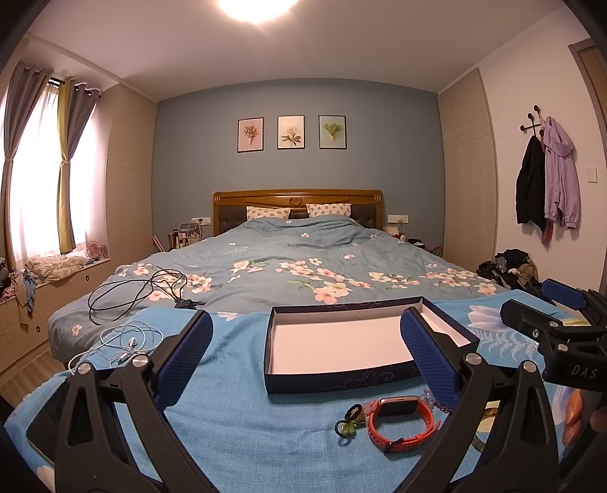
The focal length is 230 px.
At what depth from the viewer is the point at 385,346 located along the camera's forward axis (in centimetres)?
32.0

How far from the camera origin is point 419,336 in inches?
3.51

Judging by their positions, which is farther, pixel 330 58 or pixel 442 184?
pixel 442 184

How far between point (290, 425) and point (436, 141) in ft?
9.91

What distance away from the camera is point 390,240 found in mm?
1676

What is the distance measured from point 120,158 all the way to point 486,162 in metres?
3.67

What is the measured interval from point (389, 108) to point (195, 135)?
2.29 metres

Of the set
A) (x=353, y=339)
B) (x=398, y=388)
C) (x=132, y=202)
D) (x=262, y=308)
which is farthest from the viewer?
(x=132, y=202)

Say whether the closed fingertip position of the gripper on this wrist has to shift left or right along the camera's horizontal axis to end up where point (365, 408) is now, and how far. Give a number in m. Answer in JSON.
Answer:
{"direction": "right", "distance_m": 0.061}

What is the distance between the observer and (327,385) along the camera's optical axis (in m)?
0.23

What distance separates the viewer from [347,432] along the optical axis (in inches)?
6.50

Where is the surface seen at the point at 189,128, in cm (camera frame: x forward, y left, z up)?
(230.8, 140.4, 139.4)

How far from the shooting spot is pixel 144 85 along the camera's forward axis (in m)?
1.71

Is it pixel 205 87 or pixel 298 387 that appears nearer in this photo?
pixel 298 387

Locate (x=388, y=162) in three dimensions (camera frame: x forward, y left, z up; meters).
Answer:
(2.378, -0.917, 0.918)

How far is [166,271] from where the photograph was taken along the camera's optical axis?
3.200 ft

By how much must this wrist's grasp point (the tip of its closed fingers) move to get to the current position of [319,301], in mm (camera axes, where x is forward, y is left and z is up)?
(496, -36, -121)

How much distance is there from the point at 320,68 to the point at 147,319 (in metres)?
2.67

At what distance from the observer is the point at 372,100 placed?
2254 millimetres

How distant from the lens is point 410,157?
2361 mm

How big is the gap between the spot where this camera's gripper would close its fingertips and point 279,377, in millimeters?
147

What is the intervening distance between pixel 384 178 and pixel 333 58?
1.43 meters

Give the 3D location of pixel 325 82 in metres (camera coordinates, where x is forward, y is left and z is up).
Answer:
(2.224, -0.220, 1.872)

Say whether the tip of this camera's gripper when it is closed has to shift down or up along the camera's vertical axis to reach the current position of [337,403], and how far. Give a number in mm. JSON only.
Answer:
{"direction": "down", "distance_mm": 141}

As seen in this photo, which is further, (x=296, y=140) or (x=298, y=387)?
(x=296, y=140)

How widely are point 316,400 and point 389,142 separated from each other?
8.748 ft

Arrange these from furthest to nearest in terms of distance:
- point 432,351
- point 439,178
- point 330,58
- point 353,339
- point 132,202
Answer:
point 439,178, point 132,202, point 330,58, point 353,339, point 432,351
